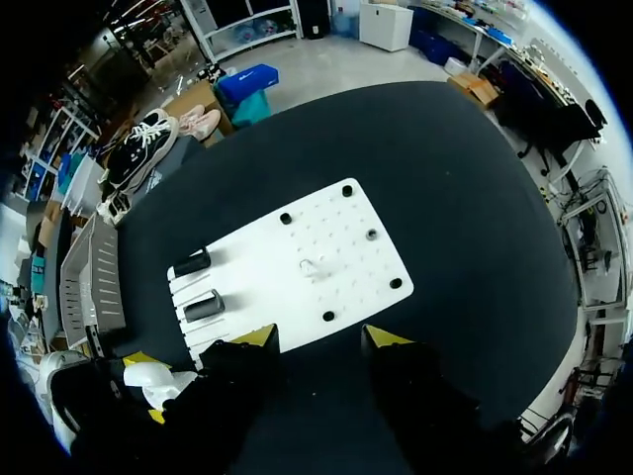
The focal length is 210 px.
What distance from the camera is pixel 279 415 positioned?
200 millimetres

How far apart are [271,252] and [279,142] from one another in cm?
17.4

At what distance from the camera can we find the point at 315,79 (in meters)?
1.349

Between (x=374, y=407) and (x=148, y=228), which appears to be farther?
(x=148, y=228)

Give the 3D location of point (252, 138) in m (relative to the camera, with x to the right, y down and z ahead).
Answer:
(-0.112, -0.182, 0.296)

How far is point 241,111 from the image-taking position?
0.906 m

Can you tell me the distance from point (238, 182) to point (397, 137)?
0.813 ft

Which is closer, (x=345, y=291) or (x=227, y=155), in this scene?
(x=345, y=291)

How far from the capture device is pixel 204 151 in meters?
0.304

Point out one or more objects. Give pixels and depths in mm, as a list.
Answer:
- small pale earbud (312, 268): 230 mm

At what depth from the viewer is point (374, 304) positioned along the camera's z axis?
217 millimetres

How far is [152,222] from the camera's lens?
284mm

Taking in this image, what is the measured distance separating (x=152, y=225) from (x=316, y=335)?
0.332 metres

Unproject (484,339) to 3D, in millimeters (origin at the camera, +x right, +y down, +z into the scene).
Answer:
(219, 123, 196)

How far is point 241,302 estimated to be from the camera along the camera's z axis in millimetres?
230

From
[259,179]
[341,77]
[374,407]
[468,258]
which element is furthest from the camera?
[341,77]

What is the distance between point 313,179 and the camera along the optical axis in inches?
10.43

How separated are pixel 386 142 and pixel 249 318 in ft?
0.997
